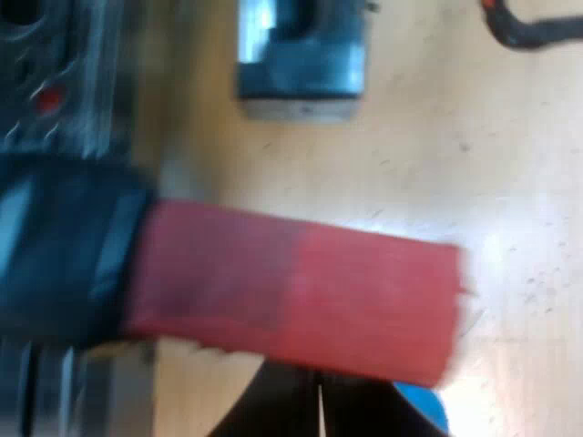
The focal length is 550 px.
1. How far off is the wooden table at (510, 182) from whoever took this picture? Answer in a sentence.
The wooden table at (510, 182) has a depth from the camera of 0.285 m.
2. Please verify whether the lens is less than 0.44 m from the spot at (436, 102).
yes
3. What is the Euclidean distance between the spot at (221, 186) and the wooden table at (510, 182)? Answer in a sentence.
A straight line from the spot at (221, 186) to the wooden table at (510, 182) would be 0.147 m long.
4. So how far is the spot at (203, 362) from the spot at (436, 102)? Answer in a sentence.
The spot at (203, 362) and the spot at (436, 102) are 0.177 m apart.
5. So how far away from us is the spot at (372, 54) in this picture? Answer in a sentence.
The distance between the lens and the spot at (372, 54) is 0.292 m.
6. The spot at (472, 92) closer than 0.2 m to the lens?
no
